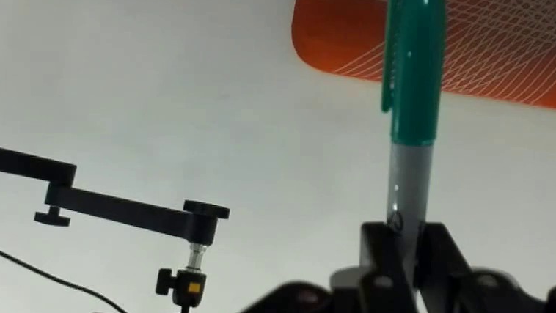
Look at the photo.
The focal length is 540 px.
| distance from camera to the spot at <210, 300> | 104.2 centimeters |
| the spot at <249, 67> distance to camera | 107.6 centimeters |
| the spot at <166, 3> depth from viewpoint | 110.2 centimeters |
| the spot at <224, 63> camera distance | 108.2 centimeters |
| depth to the spot at <269, 26> | 107.5 centimeters |
| the spot at <536, 108> depth estimate | 101.7 centimeters |
| the spot at <231, 14> depth | 108.6 centimeters |
